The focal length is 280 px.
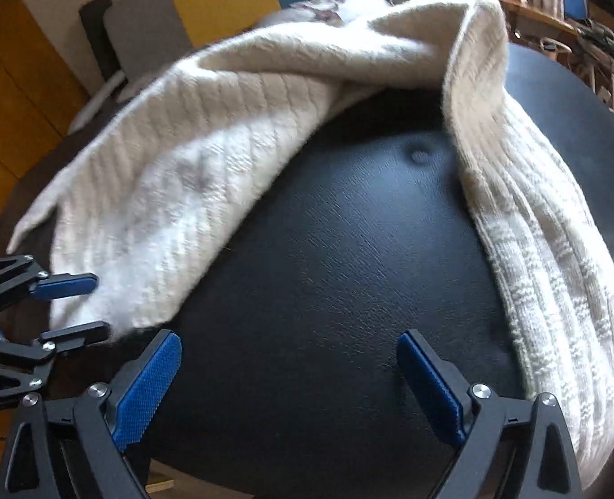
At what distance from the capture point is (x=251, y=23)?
30.00 inches

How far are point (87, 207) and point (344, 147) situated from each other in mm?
234

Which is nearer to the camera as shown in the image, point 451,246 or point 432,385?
point 432,385

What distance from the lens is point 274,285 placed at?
0.150 m

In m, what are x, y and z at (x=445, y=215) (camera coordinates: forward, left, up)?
(0.149, -0.083, 0.020)

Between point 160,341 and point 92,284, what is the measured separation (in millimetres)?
101

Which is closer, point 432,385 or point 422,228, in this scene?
point 432,385

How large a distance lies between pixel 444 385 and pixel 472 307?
0.212 feet

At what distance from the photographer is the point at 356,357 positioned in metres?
0.125

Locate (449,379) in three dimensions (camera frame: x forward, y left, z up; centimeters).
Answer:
(7.5, -4.8, -4.2)

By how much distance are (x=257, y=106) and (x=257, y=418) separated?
0.207 meters

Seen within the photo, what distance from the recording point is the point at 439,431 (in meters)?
0.067

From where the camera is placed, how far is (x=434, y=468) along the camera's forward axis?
0.290 ft

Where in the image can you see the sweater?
(202, 158)

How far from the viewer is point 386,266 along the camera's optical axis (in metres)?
0.143

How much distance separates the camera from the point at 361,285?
14.2cm

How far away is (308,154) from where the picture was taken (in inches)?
7.72

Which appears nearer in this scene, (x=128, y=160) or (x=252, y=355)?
(x=252, y=355)
